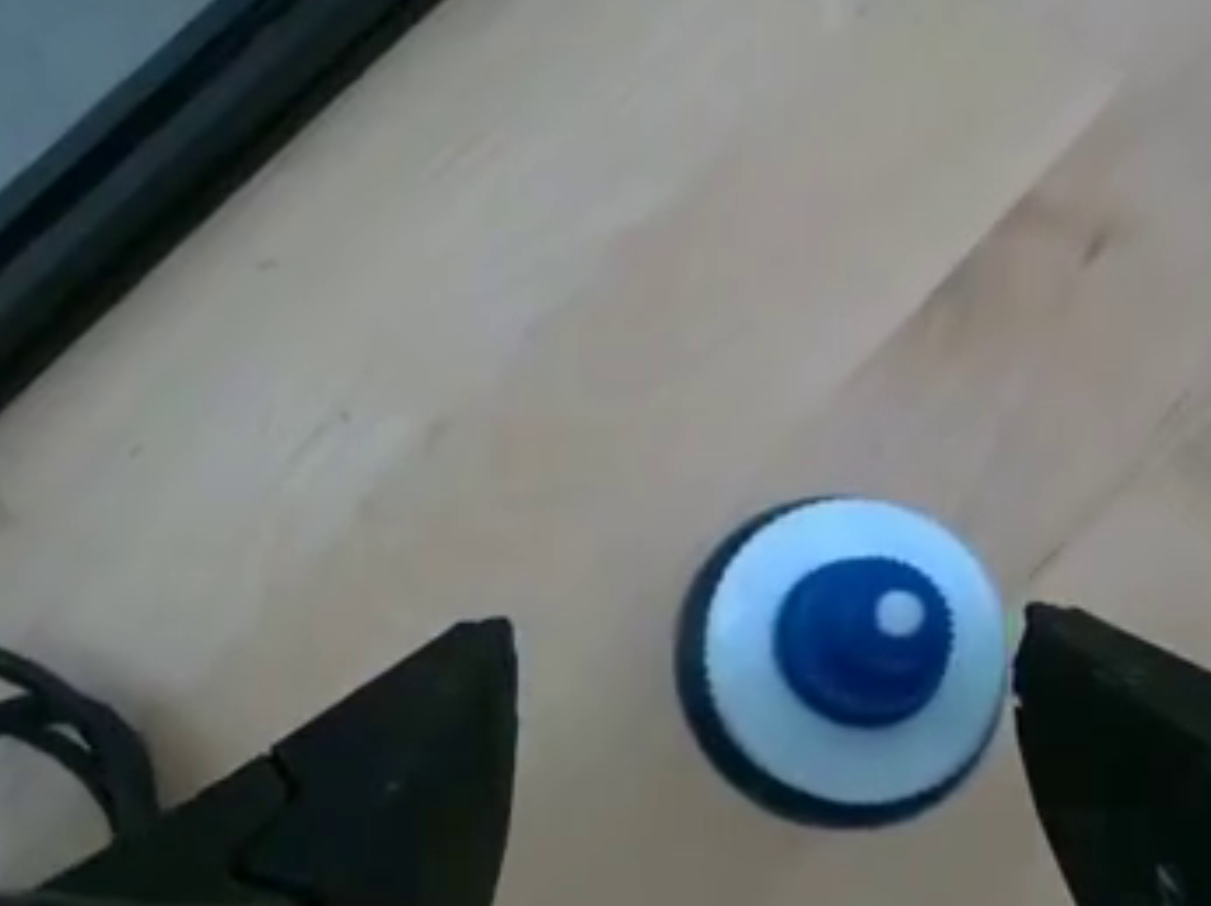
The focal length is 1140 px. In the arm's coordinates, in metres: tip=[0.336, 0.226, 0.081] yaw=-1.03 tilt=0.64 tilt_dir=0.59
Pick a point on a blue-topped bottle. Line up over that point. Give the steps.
Blue-topped bottle: pixel (845, 659)
Going straight down, the gripper lands at: (758, 639)
Offset right in the image ≈ 0.006 m
Offset up in the image ≈ -0.004 m
Image right, in the arm's axes = (cos(yaw), sin(yaw)) = (cos(-1.03), sin(-1.03)) = (0.515, -0.857)
Image up, in the arm's axes = (-sin(yaw), cos(yaw)) = (0.857, 0.515)
Move = offset right * image right + offset up * image up = 0.006 * (0.515, -0.857) + (-0.004) * (0.857, 0.515) = (0.000, -0.007) m
New position = tip + move = (0.336, 0.226) + (0.000, -0.007) = (0.336, 0.219) m
Distance to move = sqrt(0.000^2 + (-0.007)^2) = 0.007 m
Lined up before moving (within 0.02 m)? 0.007 < 0.02, so yes
